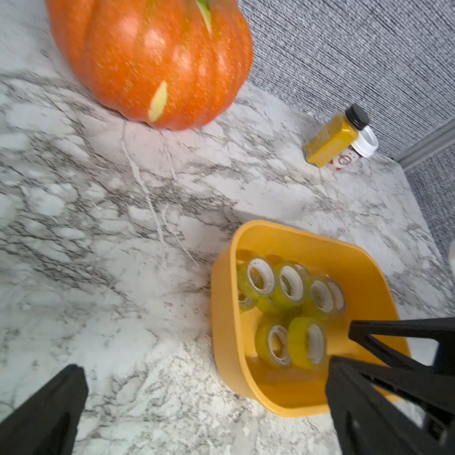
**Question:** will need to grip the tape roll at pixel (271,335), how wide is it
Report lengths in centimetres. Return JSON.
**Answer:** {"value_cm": 3.6}

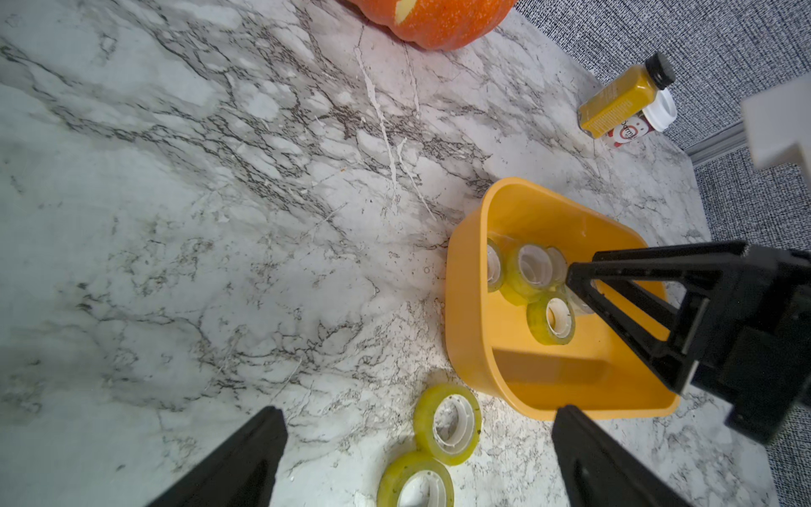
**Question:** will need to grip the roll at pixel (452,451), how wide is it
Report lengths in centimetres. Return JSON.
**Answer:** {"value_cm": 4.9}

